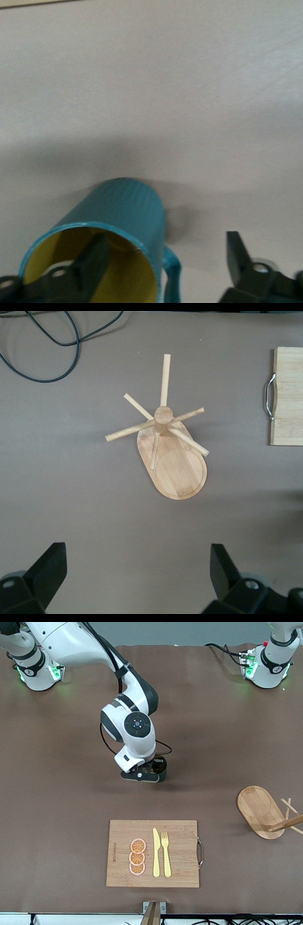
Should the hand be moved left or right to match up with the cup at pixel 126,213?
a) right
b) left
b

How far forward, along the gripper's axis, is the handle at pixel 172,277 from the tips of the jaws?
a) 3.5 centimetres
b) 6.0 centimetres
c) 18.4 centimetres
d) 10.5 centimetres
b

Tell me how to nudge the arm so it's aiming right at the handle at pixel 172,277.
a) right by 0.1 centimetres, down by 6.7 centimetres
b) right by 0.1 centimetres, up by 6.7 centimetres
a

